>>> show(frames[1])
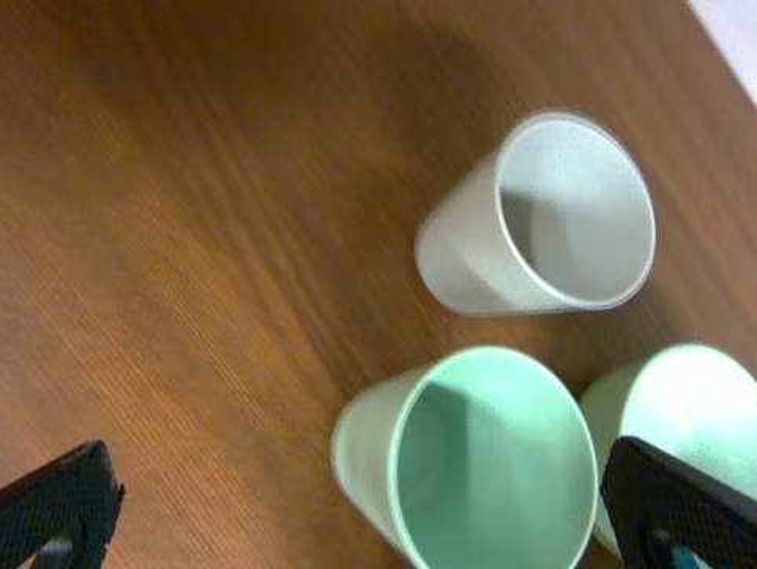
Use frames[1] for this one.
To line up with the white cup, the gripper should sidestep right.
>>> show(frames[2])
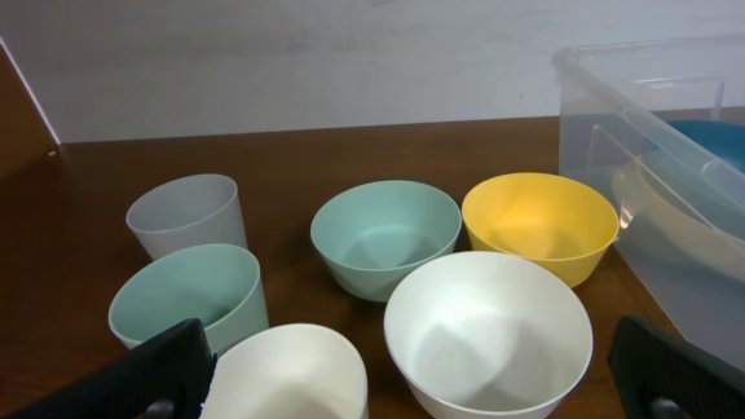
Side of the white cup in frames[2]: left.
